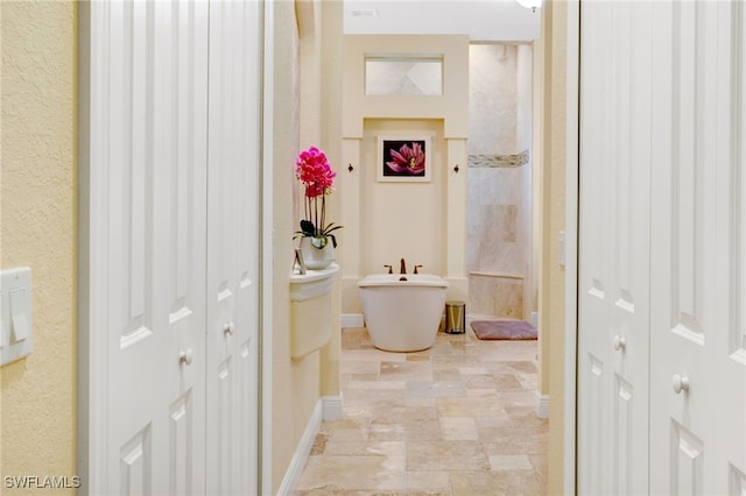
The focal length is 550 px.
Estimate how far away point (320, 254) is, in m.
2.68
